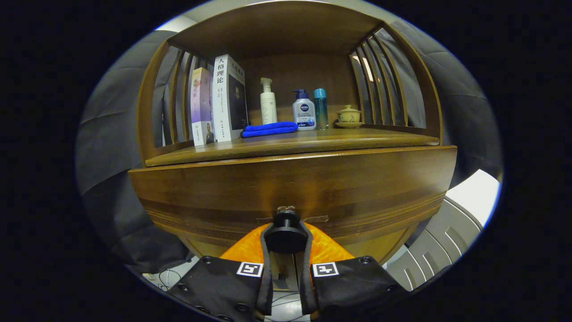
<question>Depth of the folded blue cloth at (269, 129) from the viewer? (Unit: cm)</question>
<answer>About 33.3 cm from the camera.</answer>
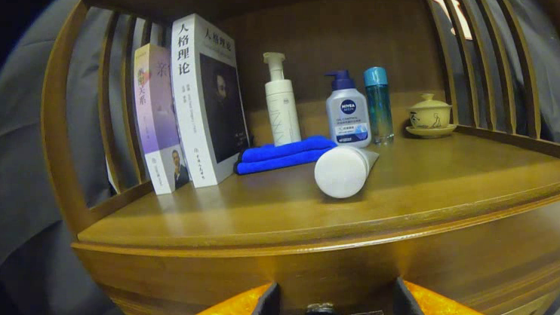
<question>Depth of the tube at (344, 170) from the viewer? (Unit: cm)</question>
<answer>About 16.1 cm from the camera.</answer>
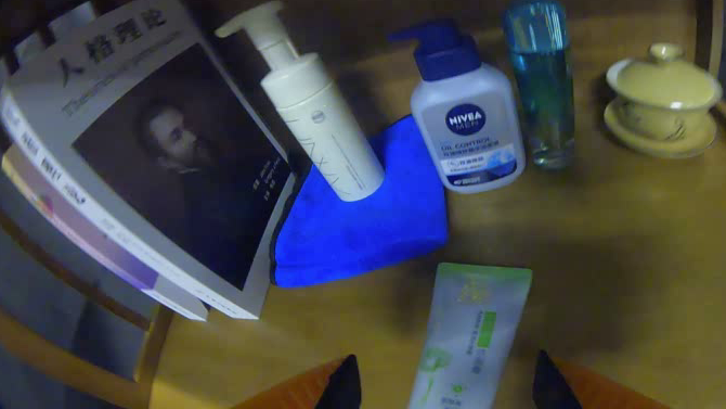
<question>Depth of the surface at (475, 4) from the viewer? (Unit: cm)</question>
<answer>About 22.3 cm from the camera.</answer>
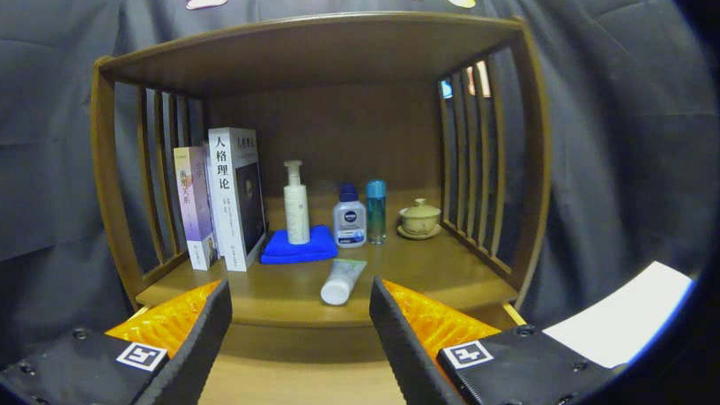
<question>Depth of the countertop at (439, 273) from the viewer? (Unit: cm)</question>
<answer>About 42.4 cm from the camera.</answer>
